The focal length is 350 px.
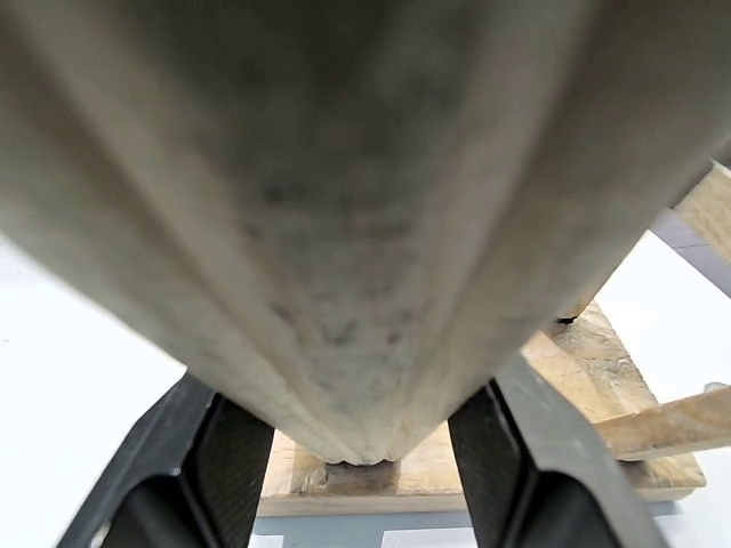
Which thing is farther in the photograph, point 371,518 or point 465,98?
point 371,518

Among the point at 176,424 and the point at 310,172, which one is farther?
the point at 176,424

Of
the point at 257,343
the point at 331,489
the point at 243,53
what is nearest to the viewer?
the point at 243,53

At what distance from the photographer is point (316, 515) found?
0.441ft

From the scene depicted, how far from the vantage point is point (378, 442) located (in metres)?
0.08

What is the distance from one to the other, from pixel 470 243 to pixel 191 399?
56 mm

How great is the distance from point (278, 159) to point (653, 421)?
155 millimetres

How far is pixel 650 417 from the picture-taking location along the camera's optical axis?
4.92 inches

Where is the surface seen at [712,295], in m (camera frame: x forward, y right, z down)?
(0.279, 0.284, 0.000)

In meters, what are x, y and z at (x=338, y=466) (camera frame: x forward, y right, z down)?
(0.129, -0.009, 0.063)

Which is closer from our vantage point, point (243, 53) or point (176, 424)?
point (243, 53)

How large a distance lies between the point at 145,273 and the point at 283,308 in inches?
0.68

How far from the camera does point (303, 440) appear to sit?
8.0 centimetres

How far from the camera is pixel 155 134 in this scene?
3.5 centimetres

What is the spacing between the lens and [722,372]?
230 millimetres

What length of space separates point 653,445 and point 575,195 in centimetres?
13.4

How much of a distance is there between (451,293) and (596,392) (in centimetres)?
17.6

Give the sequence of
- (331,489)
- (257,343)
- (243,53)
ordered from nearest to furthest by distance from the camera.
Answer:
(243,53) → (257,343) → (331,489)

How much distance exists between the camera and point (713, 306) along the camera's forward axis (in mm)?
270

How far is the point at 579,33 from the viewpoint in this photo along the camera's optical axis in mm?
32

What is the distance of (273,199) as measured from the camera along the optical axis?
0.122 ft

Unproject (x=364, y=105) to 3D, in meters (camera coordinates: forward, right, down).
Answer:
(0.033, 0.000, -0.018)
